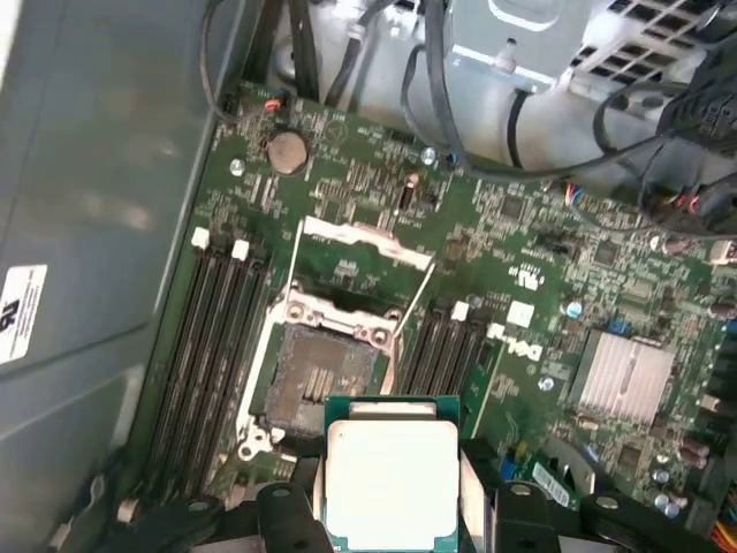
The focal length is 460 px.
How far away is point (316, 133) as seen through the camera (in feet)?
0.798

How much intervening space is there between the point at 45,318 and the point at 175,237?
9.5cm

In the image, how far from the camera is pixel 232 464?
254mm

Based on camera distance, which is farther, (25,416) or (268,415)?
(268,415)

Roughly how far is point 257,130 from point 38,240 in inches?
5.24

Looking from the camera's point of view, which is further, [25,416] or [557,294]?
[557,294]

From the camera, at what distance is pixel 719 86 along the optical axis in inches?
6.97

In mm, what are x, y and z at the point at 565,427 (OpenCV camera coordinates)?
(114, 84, 260)

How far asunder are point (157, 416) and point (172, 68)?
0.178m

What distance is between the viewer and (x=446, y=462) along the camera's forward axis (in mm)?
143

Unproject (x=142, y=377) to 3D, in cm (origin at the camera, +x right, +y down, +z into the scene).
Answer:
(-12.4, 5.2, 24.8)

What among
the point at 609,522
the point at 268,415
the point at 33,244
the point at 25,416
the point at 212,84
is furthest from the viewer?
the point at 268,415

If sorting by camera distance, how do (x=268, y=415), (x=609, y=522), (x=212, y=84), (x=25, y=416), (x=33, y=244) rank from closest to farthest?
(x=609, y=522)
(x=33, y=244)
(x=25, y=416)
(x=212, y=84)
(x=268, y=415)

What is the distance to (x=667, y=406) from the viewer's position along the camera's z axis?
0.262 m

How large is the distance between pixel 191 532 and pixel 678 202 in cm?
27.7

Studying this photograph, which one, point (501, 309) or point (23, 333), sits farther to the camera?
point (501, 309)

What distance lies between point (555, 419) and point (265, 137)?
0.225 m

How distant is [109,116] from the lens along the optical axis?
0.151m

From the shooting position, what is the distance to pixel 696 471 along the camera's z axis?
263mm

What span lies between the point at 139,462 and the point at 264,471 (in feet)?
0.227

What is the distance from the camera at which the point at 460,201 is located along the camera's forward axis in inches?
9.80

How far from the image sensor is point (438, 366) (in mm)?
250

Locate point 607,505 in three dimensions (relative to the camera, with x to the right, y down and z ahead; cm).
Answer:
(5.3, 4.9, 9.9)
